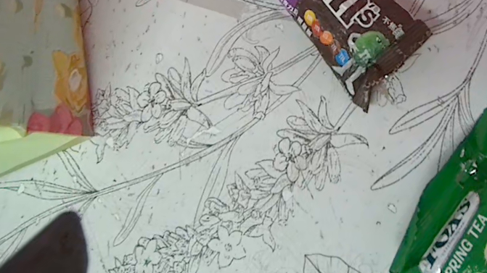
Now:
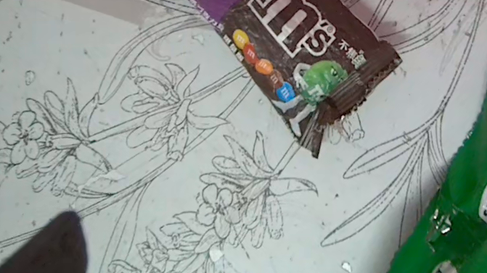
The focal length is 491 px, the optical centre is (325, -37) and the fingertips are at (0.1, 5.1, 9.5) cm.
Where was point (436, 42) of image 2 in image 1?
[463, 25]
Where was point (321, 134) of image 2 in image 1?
[370, 93]
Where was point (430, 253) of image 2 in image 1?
[459, 189]
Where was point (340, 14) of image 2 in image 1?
[385, 0]
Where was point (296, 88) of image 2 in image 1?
[350, 52]
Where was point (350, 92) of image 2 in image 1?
[393, 59]
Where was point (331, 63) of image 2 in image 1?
[376, 33]
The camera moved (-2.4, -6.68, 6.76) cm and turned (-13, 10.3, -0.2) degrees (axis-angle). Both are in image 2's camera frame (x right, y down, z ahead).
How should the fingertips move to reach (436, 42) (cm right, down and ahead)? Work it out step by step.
In image 1: (463, 25)
Lens distortion: small
With the camera's turn undone = (463, 25) rotated by (13, -10.3, 0.2) degrees = (371, -87)
Shift in y = -87 - 42 = -129 px
Pixels from centre = -87 - (-37) = -50 px
Depth = (focal length * move down - pixels from centre * move ahead) / shift = (491 * (-6.68) - (-50) * 6.76) / (-129) = (-3279.88 - (-338)) / (-129) = -2941.88 / (-129) = 22.8 cm
Right of the camera ≈ 5.2 cm
Down from the camera ≈ 3.4 cm
From the fingertips = (right, down, depth) - fingertips = (5.2, 3.4, 22.8) - (0.1, 5.1, 9.5) = (5.1, -1.7, 13.3) cm
Between the fingers? no
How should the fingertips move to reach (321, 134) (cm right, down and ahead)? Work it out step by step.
In image 1: (370, 93)
Lens distortion: small
With the camera's turn undone = (370, 93) rotated by (13, -10.3, 0.2) degrees = (281, -22)
Shift in y = -22 - 134 = -156 px
Pixels from centre = -22 - (-37) = 15 px
Depth = (focal length * move down - pixels from centre * move ahead) / shift = (491 * (-6.68) - 15 * 6.76) / (-156) = (-3279.88 - 101.4) / (-156) = -3381.28 / (-156) = 21.7 cm
Right of the camera ≈ -0.2 cm
Down from the camera ≈ 7.1 cm
From the fingertips = (right, down, depth) - fingertips = (-0.2, 7.1, 21.7) - (0.1, 5.1, 9.5) = (-0.3, 2.0, 12.2) cm
Between the fingers? no
